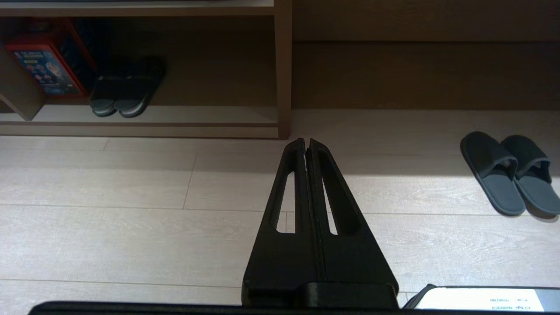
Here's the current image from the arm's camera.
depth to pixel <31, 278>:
68.8 centimetres.
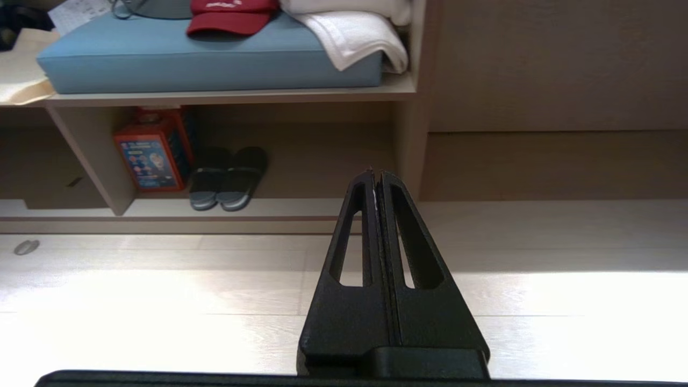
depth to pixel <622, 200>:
105.6 centimetres.
